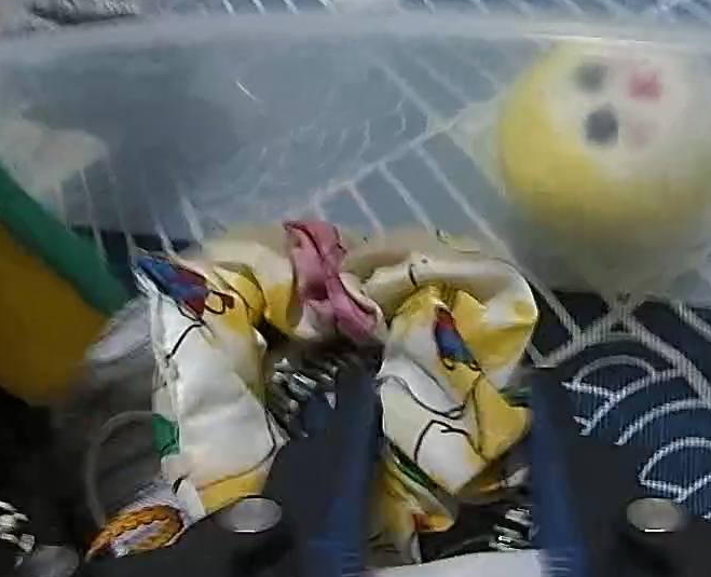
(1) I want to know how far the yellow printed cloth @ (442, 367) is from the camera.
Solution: 4.3 inches
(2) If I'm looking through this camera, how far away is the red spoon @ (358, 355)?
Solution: I can't see the red spoon here.
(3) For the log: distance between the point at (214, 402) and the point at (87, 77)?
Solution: 2.8 inches
